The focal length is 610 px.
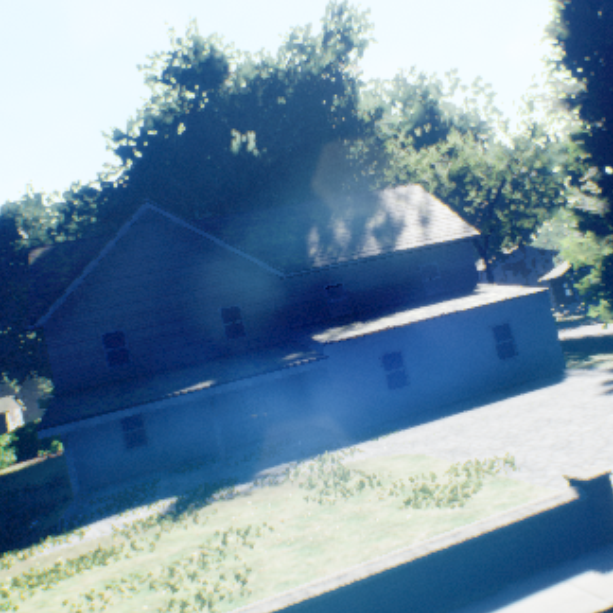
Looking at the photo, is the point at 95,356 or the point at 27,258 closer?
the point at 95,356

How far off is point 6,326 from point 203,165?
125 feet

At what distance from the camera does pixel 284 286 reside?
2793 centimetres

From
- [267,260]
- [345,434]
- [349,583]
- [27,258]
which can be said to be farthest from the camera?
[27,258]

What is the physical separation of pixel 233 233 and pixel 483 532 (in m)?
25.2

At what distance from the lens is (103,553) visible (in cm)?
1406

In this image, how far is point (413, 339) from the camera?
23739 mm

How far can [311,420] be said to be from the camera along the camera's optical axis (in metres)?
27.4

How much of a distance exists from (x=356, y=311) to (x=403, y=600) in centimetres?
2174

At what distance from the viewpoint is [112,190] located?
44034 millimetres

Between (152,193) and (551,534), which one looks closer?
(551,534)

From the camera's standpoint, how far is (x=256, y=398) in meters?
27.1

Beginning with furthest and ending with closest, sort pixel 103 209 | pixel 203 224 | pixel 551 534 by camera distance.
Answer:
pixel 103 209, pixel 203 224, pixel 551 534

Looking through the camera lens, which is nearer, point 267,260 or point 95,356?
point 95,356

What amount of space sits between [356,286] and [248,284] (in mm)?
5139

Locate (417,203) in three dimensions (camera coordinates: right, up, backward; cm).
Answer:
(622, 578, -3355)

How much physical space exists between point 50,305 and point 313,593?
69.5ft

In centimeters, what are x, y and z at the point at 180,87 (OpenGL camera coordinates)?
(-924, 1618, -4514)

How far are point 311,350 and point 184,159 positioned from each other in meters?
23.0

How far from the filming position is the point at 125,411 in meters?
20.9

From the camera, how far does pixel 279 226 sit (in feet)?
104

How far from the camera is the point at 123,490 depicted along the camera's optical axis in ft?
72.6

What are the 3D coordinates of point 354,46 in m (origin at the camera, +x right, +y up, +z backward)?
(3.48, 18.55, -42.88)
